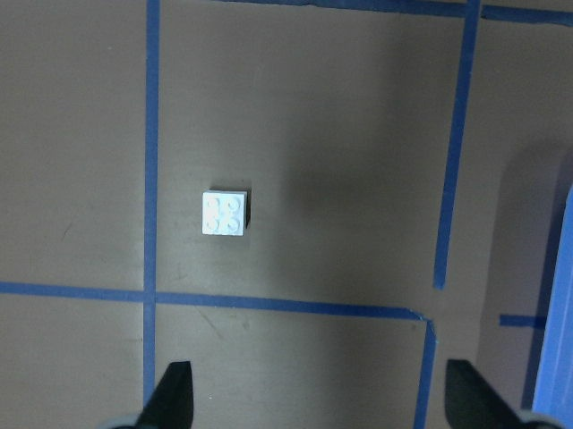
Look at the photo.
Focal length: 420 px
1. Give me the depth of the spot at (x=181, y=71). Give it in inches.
The camera is 12.7in from the spot at (x=181, y=71).
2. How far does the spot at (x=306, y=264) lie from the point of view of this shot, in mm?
The depth is 347mm.
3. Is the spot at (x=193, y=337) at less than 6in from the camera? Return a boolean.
False
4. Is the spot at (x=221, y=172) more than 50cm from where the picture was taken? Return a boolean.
False
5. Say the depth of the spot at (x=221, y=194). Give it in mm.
Maybe 320mm.
